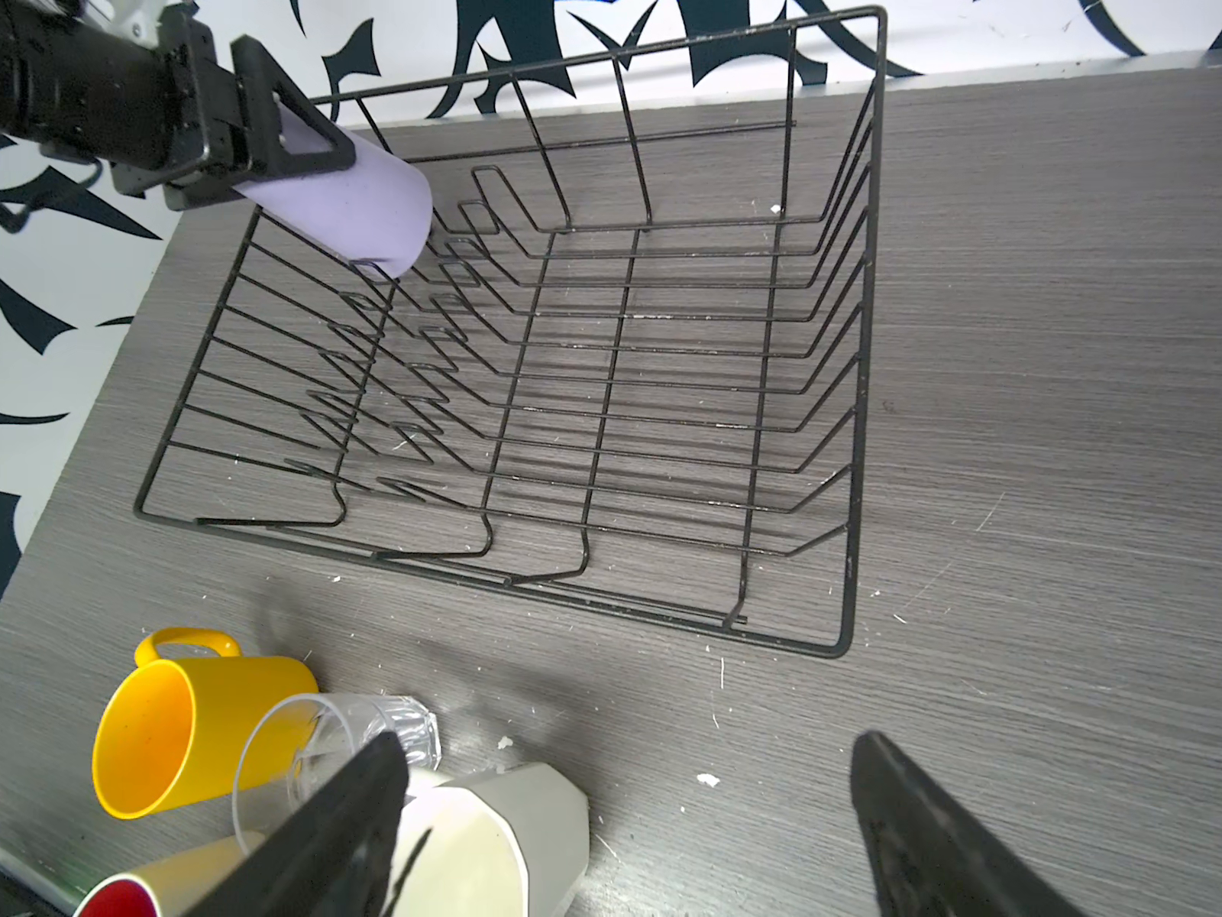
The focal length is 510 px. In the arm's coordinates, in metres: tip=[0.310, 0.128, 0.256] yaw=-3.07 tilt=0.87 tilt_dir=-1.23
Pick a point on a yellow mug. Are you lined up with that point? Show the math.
Yellow mug: pixel (182, 775)
Spot straight below the gripper: (755, 698)
Gap right in the picture: about -0.313 m
Gap up in the picture: about -0.042 m
Picture right, in the arm's axes = (cos(yaw), sin(yaw)) = (cos(-3.07), sin(-3.07)) = (-0.997, -0.072)
Picture up, in the arm's axes = (-sin(yaw), cos(yaw)) = (0.072, -0.997)
Move = gap right * picture right + gap up * picture up = -0.313 * (-0.997, -0.072) + (-0.042) * (0.072, -0.997) = (0.309, 0.064) m
Goal = tip + move = (0.310, 0.128) + (0.309, 0.064) = (0.619, 0.192) m
Distance to move = sqrt(0.309^2 + 0.064^2) = 0.316 m
Lined up (within 0.02 m)? 0.316 >= 0.02, so no
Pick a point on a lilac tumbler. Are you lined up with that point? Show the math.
Lilac tumbler: pixel (360, 212)
Spot straight below the gripper: (755, 698)
Gap right in the picture: about -0.230 m
Gap up in the picture: about 0.282 m
Picture right, in the arm's axes = (cos(yaw), sin(yaw)) = (cos(-3.07), sin(-3.07)) = (-0.997, -0.072)
Picture up, in the arm's axes = (-sin(yaw), cos(yaw)) = (0.072, -0.997)
Move = gap right * picture right + gap up * picture up = -0.230 * (-0.997, -0.072) + 0.282 * (0.072, -0.997) = (0.250, -0.265) m
Goal = tip + move = (0.310, 0.128) + (0.250, -0.265) = (0.560, -0.137) m
Distance to move = sqrt(0.250^2 + (-0.265)^2) = 0.364 m
Lined up (within 0.02 m)? 0.364 >= 0.02, so no
